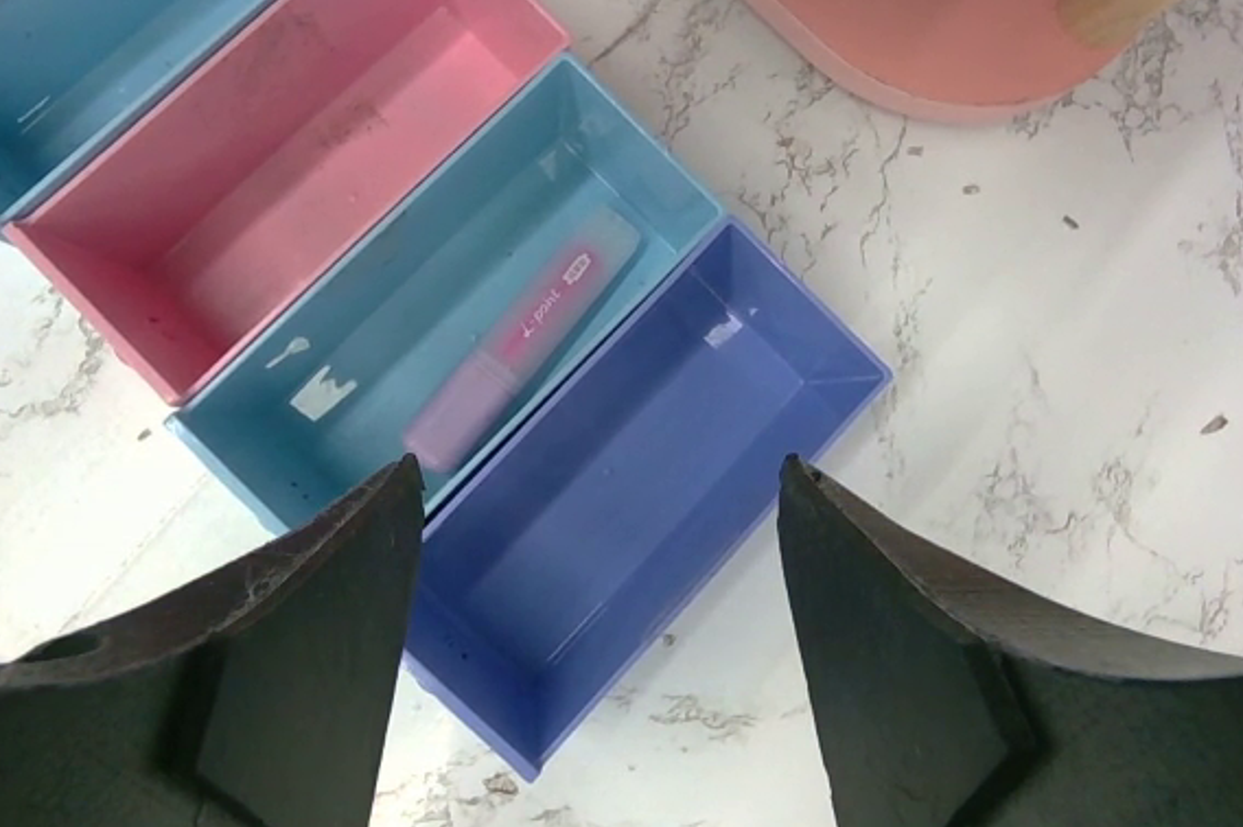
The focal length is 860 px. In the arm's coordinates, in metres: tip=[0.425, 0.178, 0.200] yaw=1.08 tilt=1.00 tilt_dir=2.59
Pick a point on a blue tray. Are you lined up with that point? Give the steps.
Blue tray: at (572, 550)
Where the gripper would land, going straight down: (554, 482)
Error right in the image ≈ 0.006 m
Error up in the image ≈ -0.025 m
Image right, in the arm's axes = (cos(yaw), sin(yaw)) = (cos(1.08), sin(1.08)) = (0.471, 0.882)
Image up, in the arm's axes = (-sin(yaw), cos(yaw)) = (-0.882, 0.471)
Move = error right × image right + error up × image up = 0.006 × (0.471, 0.882) + (-0.025) × (-0.882, 0.471) = (0.025, -0.006) m
Goal = tip + move = (0.425, 0.178) + (0.025, -0.006) = (0.450, 0.172) m
Distance to move = √(0.025² + (-0.006)²) = 0.026 m
Lined up (within 0.02 m)? 0.026 ≥ 0.02, so no
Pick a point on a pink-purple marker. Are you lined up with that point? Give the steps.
Pink-purple marker: at (576, 276)
Where the gripper would land, going straight down: (554, 482)
Error right in the image ≈ 0.007 m
Error up in the image ≈ 0.076 m
Image right, in the arm's axes = (cos(yaw), sin(yaw)) = (cos(1.08), sin(1.08)) = (0.471, 0.882)
Image up, in the arm's axes = (-sin(yaw), cos(yaw)) = (-0.882, 0.471)
Move = error right × image right + error up × image up = 0.007 × (0.471, 0.882) + 0.076 × (-0.882, 0.471) = (-0.064, 0.042) m
Goal = tip + move = (0.425, 0.178) + (-0.064, 0.042) = (0.361, 0.220) m
Distance to move = √((-0.064)² + 0.042²) = 0.077 m
Lined up (within 0.02 m)? 0.077 ≥ 0.02, so no
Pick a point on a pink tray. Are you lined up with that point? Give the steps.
Pink tray: at (241, 189)
Where the gripper would land, going straight down: (554, 482)
Error right in the image ≈ -0.121 m
Error up in the image ≈ 0.111 m
Image right, in the arm's axes = (cos(yaw), sin(yaw)) = (cos(1.08), sin(1.08)) = (0.471, 0.882)
Image up, in the arm's axes = (-sin(yaw), cos(yaw)) = (-0.882, 0.471)
Move = error right × image right + error up × image up = -0.121 × (0.471, 0.882) + 0.111 × (-0.882, 0.471) = (-0.155, -0.054) m
Goal = tip + move = (0.425, 0.178) + (-0.155, -0.054) = (0.270, 0.124) m
Distance to move = √((-0.155)² + (-0.054)²) = 0.164 m
Lined up (within 0.02 m)? 0.164 ≥ 0.02, so no
